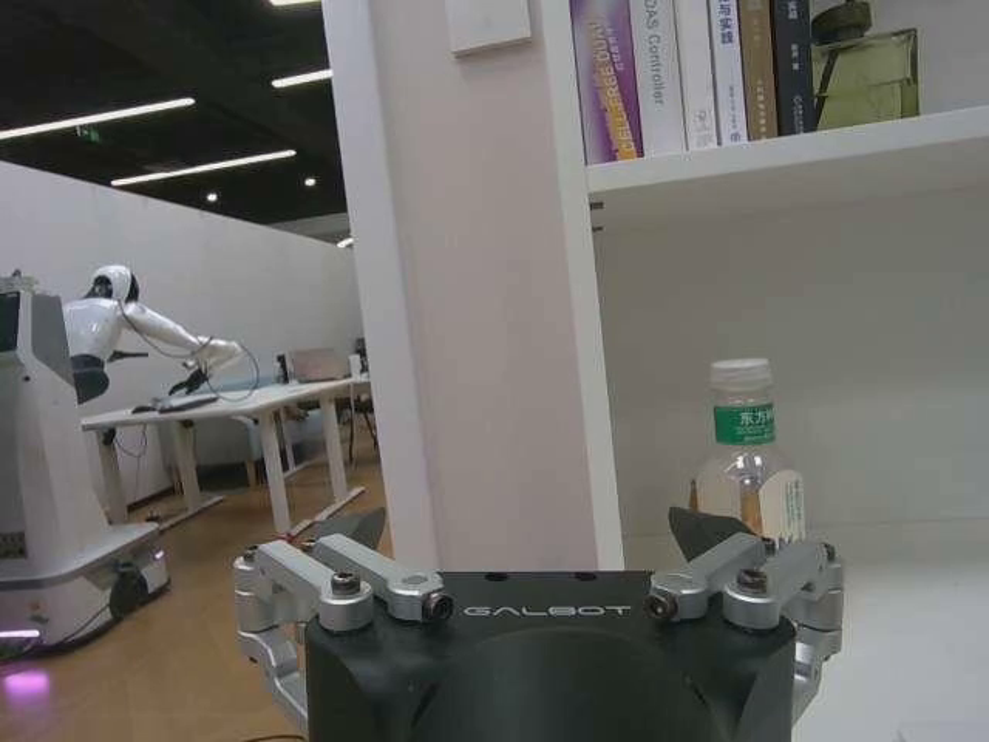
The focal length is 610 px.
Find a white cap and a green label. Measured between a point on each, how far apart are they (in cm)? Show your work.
White cap: pixel (739, 374), depth: about 41.8 cm
Green label: pixel (739, 425), depth: about 41.9 cm
Gap across the image: about 3.5 cm
Depth gap = 41.9 - 41.8 = 0.1 cm
Distance = sqrt(gap across the image^2 + depth gap^2) = sqrt(3.5^2 + 0.1^2) = 3.5 cm
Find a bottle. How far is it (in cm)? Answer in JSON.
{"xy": [747, 479], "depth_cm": 41.4}
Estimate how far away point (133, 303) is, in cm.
260.7
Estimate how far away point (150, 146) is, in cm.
671.6
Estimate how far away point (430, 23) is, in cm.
64.8
